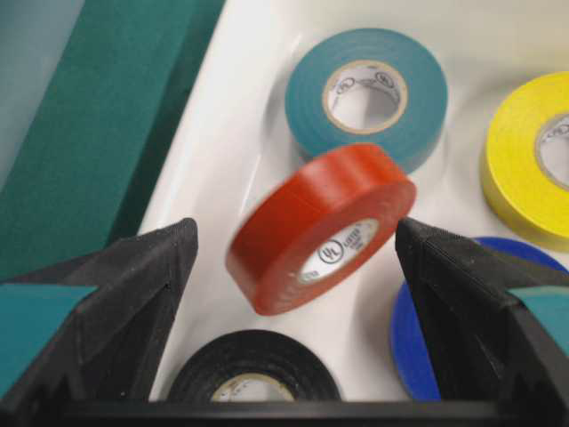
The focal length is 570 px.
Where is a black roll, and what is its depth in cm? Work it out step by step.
Pixel: (252, 378)
Edge pixels: (183, 367), (322, 364)
Size in pixels = sqrt((322 - 183)**2 + (367 - 364)**2) = 139 px
True size ~ 5.4 cm
Depth = focal length * true size / size in pixels = 570 * 5.4 / 139 = 22.1 cm
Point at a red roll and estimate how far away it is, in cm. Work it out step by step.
Pixel: (319, 226)
Edge pixels: (244, 293), (392, 162)
Size in pixels = sqrt((392 - 244)**2 + (293 - 162)**2) = 198 px
True size ~ 6.1 cm
Depth = focal length * true size / size in pixels = 570 * 6.1 / 198 = 17.6 cm
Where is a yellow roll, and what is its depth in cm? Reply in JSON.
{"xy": [533, 169], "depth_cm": 22.2}
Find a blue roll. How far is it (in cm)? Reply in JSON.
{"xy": [414, 342], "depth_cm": 20.9}
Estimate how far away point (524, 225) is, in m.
0.222
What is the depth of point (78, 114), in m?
0.289
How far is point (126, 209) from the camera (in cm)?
26.9
